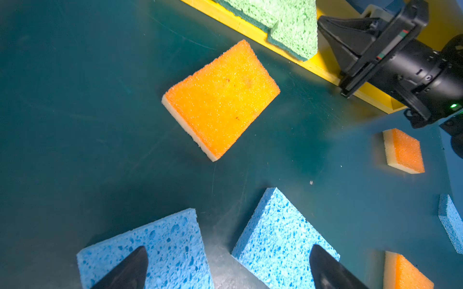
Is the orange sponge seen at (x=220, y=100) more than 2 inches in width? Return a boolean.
True

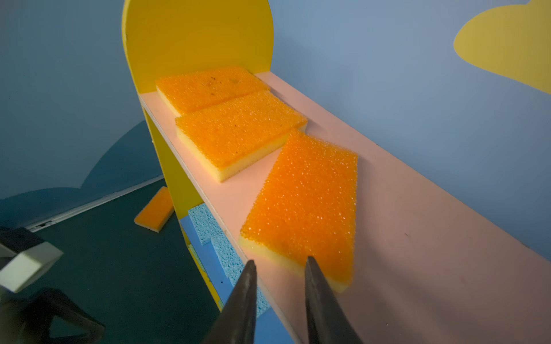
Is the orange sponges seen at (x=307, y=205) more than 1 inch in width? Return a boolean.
True

